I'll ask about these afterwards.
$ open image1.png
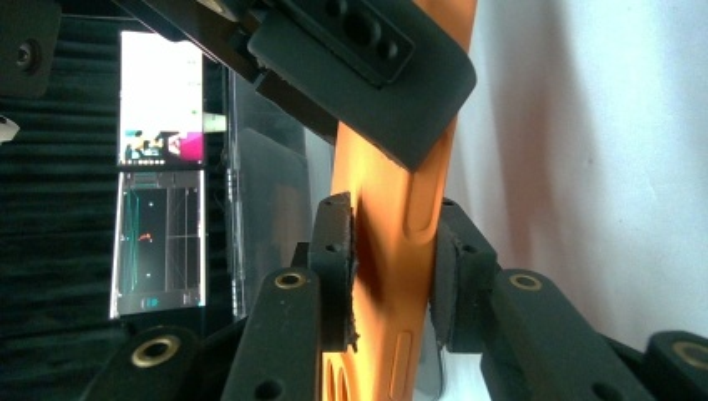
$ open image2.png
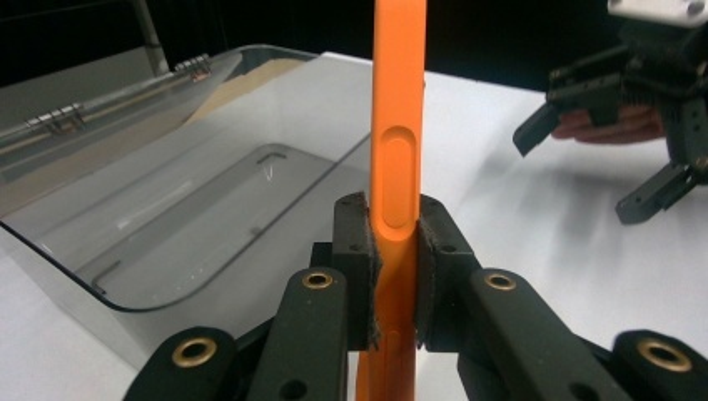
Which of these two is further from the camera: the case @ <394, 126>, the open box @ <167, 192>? The open box
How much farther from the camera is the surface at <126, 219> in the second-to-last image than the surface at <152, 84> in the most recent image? 109.2 centimeters
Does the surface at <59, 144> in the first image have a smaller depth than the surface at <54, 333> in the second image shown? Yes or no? No
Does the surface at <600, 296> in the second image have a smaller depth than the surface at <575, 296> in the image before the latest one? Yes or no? No
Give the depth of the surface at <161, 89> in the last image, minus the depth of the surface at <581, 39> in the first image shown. 15.3 centimeters
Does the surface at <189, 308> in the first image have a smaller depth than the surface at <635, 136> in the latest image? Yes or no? No
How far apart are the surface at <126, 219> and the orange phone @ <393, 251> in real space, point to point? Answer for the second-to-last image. 153.5 centimeters
